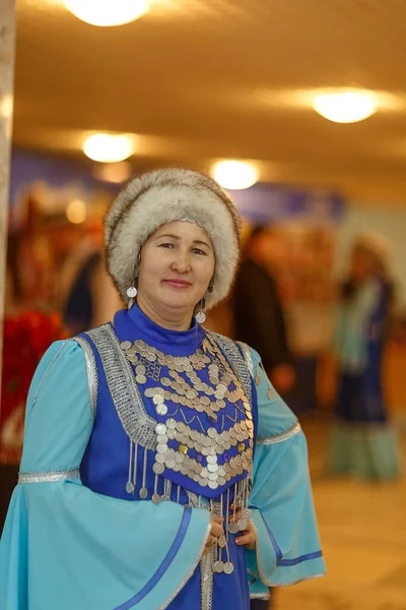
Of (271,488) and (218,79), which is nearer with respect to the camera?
(271,488)

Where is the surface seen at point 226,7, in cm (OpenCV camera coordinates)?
(10, -119, 559)

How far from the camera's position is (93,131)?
34.0 ft

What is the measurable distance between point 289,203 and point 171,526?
13.7 meters

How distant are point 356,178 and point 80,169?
118 inches

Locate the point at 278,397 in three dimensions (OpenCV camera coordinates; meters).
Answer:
(0.21, 0.25, 3.82)

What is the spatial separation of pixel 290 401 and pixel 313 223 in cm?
295

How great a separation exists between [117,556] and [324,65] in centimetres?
426

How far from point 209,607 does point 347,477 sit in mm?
8971

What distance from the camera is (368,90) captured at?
25.6 ft

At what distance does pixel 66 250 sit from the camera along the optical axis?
1324cm

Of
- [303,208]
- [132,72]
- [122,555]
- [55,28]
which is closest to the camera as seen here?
[122,555]

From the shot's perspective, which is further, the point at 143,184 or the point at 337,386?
the point at 337,386

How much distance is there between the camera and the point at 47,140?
37.4ft

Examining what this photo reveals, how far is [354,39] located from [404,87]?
5.12 feet

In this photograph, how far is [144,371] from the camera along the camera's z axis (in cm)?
328

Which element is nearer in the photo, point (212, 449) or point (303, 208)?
point (212, 449)

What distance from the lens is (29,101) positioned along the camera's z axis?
866 centimetres

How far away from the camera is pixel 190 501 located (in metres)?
3.23

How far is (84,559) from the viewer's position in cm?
313

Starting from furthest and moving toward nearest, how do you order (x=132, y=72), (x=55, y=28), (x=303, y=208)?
(x=303, y=208), (x=132, y=72), (x=55, y=28)

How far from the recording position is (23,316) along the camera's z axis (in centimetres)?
597

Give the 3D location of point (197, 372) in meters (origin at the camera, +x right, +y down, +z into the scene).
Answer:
(-0.01, 0.16, 3.40)
